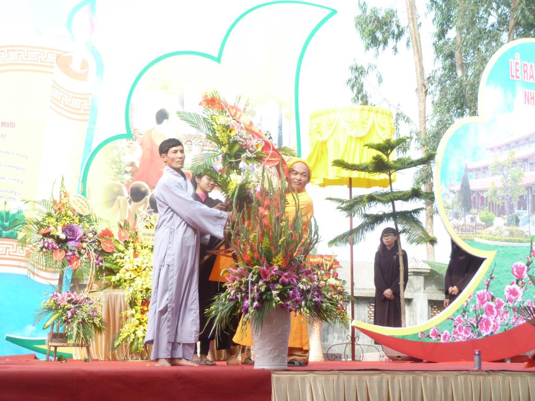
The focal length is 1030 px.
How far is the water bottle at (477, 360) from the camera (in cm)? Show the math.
Edge pixels: (477, 349), (477, 370)
True span ≈ 13.7 cm
Apparent span = 370 - 349 = 21 px
Distance from the camera = focal length × true span / apparent span = 1030 × 13.7 / 21 = 672.0 cm
